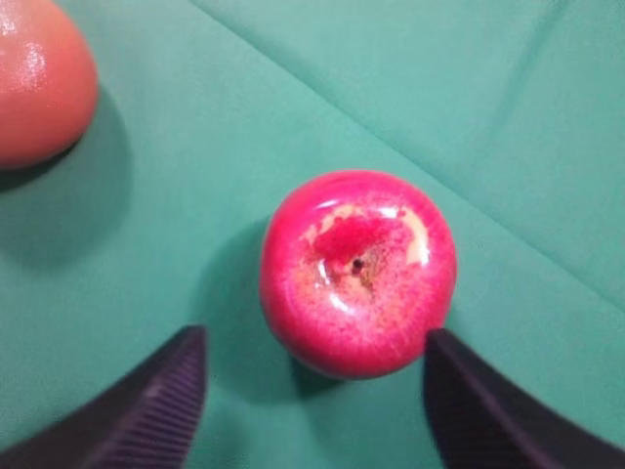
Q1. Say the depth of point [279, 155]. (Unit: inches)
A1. 9.8 inches

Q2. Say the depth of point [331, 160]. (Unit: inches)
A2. 9.9 inches

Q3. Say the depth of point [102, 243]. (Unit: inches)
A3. 9.3 inches

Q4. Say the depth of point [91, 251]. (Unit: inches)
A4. 9.2 inches

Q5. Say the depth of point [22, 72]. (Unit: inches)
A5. 7.3 inches

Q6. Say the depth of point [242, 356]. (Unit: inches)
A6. 9.0 inches

